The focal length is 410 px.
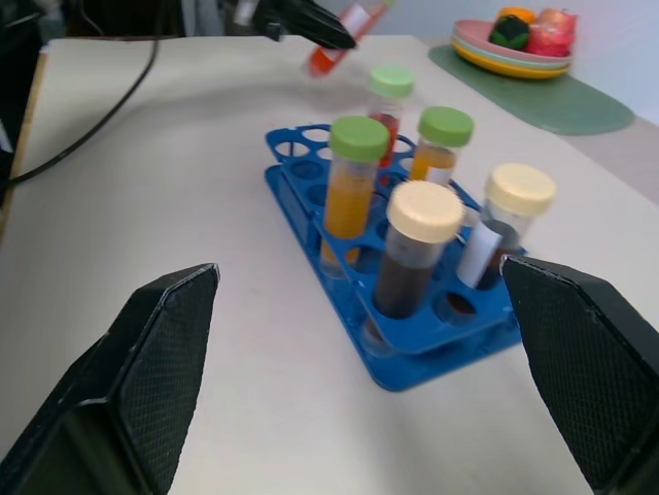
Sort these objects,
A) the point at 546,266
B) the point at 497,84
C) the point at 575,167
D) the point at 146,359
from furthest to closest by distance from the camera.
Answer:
the point at 497,84 → the point at 575,167 → the point at 546,266 → the point at 146,359

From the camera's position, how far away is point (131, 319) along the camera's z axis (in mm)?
67

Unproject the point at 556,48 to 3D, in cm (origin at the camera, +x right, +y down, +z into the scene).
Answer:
(37.4, -32.0, 65.1)

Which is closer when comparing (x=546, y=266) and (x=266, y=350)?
(x=546, y=266)

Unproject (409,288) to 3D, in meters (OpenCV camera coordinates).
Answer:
(0.045, 0.022, 0.217)

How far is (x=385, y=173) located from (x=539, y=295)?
0.27 meters

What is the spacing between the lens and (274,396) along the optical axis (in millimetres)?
234

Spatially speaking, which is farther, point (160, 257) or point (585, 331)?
point (160, 257)

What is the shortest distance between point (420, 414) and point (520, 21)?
2.165ft

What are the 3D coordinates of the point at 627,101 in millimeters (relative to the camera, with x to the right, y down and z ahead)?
(462, -222, 615)

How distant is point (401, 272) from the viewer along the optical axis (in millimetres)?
212

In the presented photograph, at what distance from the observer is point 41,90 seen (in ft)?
1.56

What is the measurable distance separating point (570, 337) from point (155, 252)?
0.29 m

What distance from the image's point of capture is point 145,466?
0.06m

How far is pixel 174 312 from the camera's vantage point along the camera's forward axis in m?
0.07

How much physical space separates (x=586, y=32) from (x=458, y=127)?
58.2 cm

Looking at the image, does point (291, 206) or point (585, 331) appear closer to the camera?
point (585, 331)

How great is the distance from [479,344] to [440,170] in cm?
12.0

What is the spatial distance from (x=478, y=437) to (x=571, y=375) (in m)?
0.18

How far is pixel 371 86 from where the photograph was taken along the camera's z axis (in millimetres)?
301

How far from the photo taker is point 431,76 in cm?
63.4

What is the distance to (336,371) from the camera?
0.820 feet

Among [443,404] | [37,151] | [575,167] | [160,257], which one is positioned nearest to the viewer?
[443,404]
